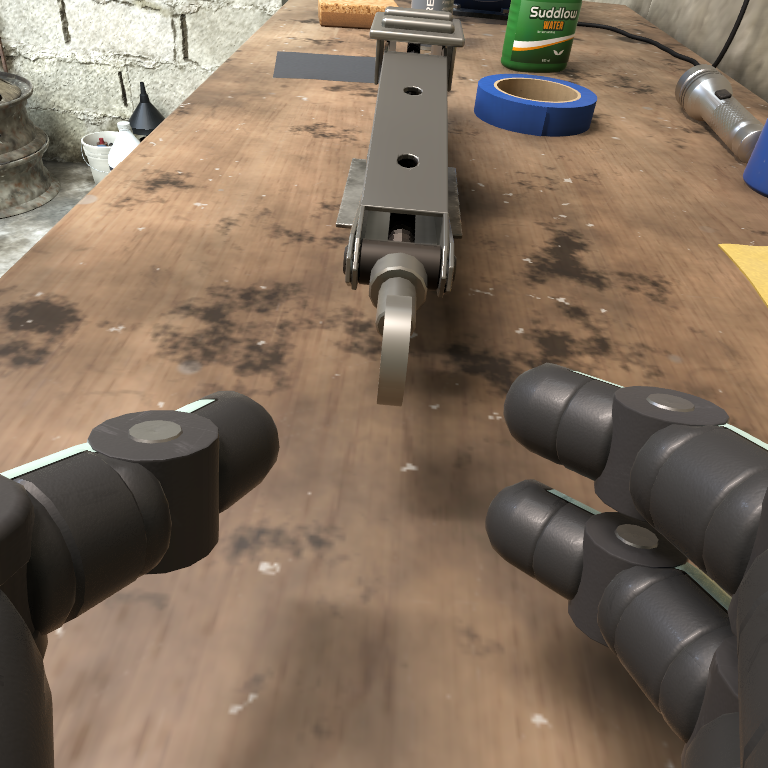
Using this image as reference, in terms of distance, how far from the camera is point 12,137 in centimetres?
217.7

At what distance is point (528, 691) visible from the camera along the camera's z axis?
0.181m

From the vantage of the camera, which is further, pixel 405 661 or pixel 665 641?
pixel 405 661

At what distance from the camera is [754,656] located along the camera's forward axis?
0.069 metres

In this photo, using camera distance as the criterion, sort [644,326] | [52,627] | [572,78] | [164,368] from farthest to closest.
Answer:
[572,78] → [644,326] → [164,368] → [52,627]

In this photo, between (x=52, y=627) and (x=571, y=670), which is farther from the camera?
(x=571, y=670)

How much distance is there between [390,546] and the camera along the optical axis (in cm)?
21.5

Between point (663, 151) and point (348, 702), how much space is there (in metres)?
0.552

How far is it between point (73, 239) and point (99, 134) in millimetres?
2477

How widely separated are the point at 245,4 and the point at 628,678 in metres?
2.580

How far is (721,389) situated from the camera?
29.8 cm

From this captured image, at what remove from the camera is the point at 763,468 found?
0.098 meters

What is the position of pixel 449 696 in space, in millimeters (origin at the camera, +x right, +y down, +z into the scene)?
(18, 88, 178)

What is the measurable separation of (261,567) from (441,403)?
10.8 centimetres

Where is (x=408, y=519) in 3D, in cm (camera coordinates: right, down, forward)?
(0.9, 4.8, 22.5)

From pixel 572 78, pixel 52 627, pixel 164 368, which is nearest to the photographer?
pixel 52 627

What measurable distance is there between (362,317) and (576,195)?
0.779ft

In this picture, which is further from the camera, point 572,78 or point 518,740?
point 572,78

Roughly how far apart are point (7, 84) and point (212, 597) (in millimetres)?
2618

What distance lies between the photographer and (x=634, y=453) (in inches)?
4.73

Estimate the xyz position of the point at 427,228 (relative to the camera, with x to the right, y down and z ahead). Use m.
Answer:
(0.023, -0.082, 0.334)

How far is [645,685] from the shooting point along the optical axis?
11.4cm

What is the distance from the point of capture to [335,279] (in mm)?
350
